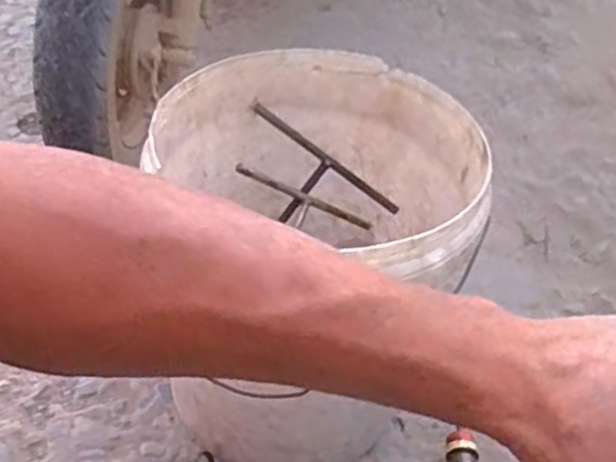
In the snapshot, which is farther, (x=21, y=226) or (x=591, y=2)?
(x=591, y=2)

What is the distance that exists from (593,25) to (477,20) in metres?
0.306

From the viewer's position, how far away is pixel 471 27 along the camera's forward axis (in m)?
1.767

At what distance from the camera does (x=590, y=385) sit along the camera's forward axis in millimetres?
265

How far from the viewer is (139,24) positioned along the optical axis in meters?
1.034

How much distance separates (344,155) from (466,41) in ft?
3.160

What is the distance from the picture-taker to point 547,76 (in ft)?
5.361

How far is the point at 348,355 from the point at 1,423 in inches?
26.57

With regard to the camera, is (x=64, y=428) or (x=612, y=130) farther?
(x=612, y=130)

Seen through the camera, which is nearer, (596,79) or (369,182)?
(369,182)

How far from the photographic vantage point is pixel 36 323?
0.256 meters

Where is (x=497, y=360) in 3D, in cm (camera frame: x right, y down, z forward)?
(6.7, 4.7, 26.3)

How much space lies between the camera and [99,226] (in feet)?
0.818

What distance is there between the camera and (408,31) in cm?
170.1

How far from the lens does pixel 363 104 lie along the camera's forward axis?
31.62 inches

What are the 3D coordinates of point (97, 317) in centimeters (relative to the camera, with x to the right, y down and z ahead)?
(-7.4, 3.0, 25.3)

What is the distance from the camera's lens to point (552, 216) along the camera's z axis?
124.6 centimetres

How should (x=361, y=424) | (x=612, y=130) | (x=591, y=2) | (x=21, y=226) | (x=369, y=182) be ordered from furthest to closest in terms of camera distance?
(x=591, y=2)
(x=612, y=130)
(x=369, y=182)
(x=361, y=424)
(x=21, y=226)

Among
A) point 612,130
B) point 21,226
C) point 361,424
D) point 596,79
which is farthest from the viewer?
point 596,79

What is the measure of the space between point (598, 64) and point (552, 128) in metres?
0.356

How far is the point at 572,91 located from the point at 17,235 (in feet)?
4.997

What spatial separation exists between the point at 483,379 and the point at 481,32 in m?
1.609

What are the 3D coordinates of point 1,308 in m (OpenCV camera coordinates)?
(-0.107, 0.027, 0.250)
